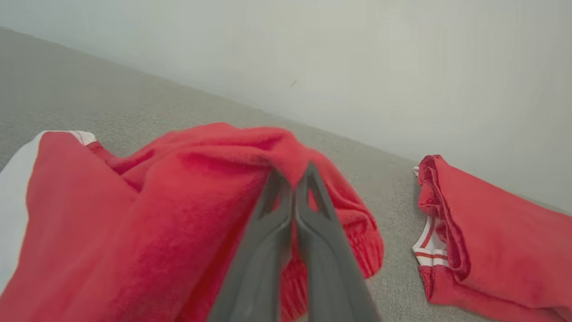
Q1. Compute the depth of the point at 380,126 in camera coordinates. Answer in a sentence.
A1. Measured from the camera, the point at 380,126 is 53.2 cm away.

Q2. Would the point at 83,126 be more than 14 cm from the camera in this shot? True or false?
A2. True

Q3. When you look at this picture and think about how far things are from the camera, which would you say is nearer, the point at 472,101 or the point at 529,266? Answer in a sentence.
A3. Of the two, the point at 472,101 and the point at 529,266, the one nearest the camera is the point at 529,266.

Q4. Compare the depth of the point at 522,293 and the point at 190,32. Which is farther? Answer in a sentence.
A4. Between the point at 522,293 and the point at 190,32, the more distant from the lens is the point at 190,32.

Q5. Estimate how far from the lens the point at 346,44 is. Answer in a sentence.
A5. In camera coordinates, the point at 346,44 has a depth of 48.4 cm.

